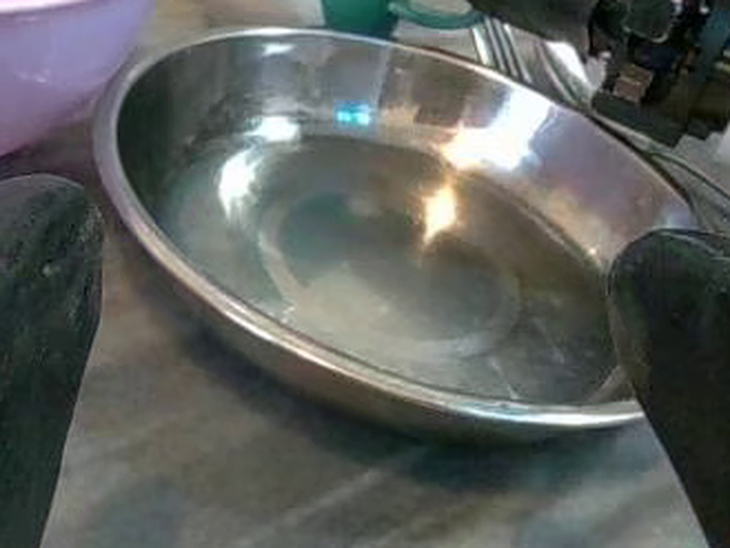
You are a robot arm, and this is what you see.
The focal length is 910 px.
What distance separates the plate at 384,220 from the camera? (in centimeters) 25.1
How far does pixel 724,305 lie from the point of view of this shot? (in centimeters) 8.5
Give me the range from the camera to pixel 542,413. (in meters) 0.169
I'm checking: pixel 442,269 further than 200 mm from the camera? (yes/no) Yes.
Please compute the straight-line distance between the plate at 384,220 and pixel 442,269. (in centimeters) 2.2
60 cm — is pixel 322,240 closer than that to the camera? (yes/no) Yes.
